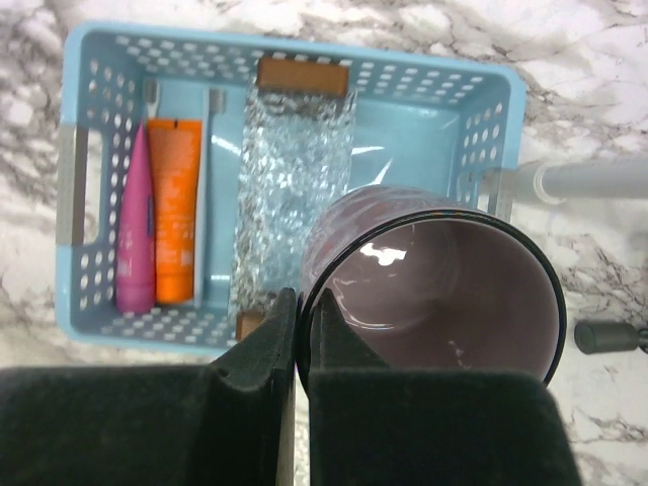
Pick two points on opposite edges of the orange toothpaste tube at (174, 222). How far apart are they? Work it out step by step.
Physical size ~ 14.9 cm
Edge pixels: (174, 119), (174, 302)
Size in pixels = 302 - 119 = 183 px
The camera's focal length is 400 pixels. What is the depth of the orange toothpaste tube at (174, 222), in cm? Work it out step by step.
Depth = focal length * physical size / size in pixels = 400 * 14.9 / 183 = 32.6 cm
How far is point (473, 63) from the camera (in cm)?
25.6
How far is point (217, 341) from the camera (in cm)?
28.0
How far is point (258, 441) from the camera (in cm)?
6.1
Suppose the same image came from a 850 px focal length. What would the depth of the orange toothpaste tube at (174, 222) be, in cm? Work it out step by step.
Depth = focal length * physical size / size in pixels = 850 * 14.9 / 183 = 69.2 cm
